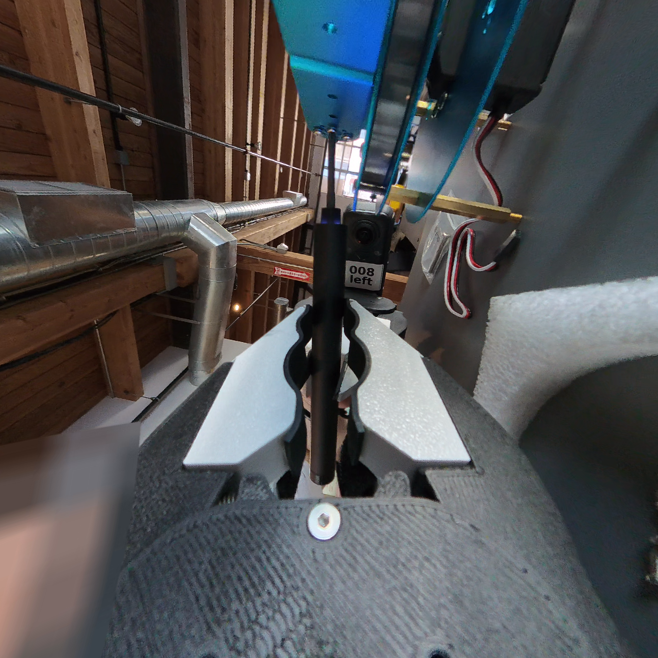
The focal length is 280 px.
nearer of the blue metal plate located at 331,53 and the handle located at 328,356 - the blue metal plate
nearer of the surface at 321,475 and the surface at 23,10 - the surface at 321,475
nearer of the surface at 337,415 and the surface at 385,336 - the surface at 385,336
nearer of the surface at 387,312 and the surface at 211,320 - the surface at 387,312
the surface at 484,187 range from camera - 170 mm
